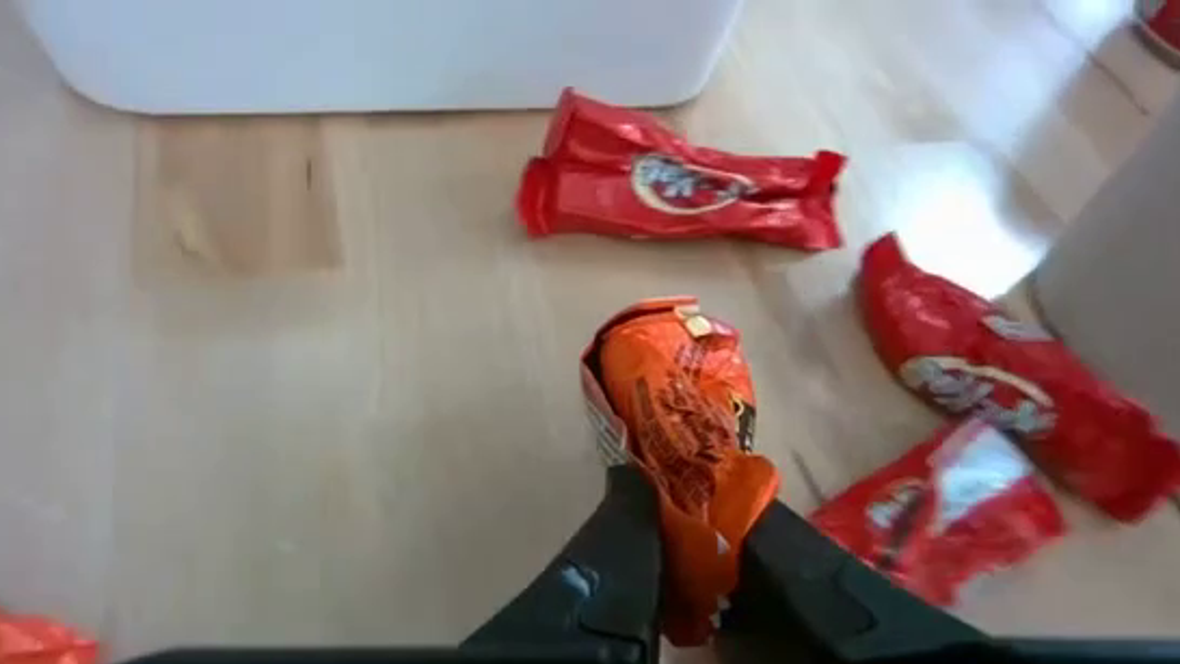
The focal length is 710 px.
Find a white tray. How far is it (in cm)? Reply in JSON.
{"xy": [372, 50], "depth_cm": 17.2}
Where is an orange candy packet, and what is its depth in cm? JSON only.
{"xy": [677, 433], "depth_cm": 10.2}
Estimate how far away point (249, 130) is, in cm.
17.8
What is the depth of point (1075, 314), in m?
0.188
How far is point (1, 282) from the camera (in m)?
0.142
